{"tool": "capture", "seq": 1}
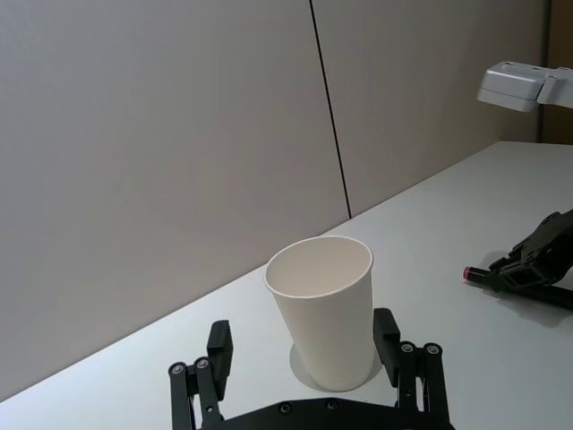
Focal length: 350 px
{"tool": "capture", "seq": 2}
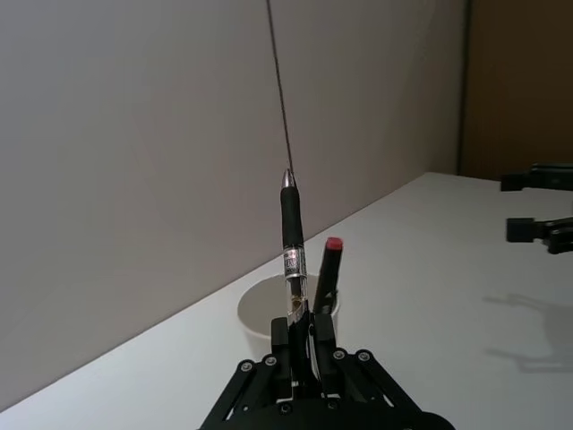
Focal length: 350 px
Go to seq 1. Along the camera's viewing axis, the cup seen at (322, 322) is 25.1 centimetres out.
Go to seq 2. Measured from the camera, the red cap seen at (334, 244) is 27.9 centimetres away.
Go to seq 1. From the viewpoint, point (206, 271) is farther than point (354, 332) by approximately 20.7 centimetres.
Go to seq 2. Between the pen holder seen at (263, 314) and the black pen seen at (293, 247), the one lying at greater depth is the pen holder.
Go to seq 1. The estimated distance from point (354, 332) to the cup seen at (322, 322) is 3.2 centimetres.
